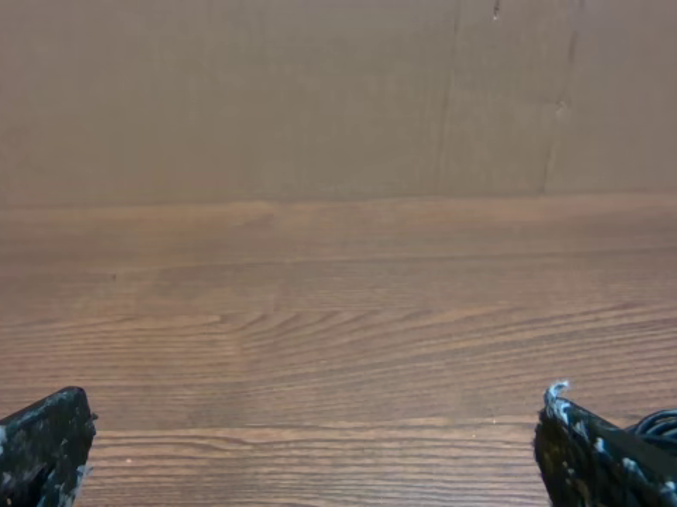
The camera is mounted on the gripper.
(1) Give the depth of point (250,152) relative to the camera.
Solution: about 59.3 centimetres
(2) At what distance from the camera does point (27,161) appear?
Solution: about 58.2 centimetres
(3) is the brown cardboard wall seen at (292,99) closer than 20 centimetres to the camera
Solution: no
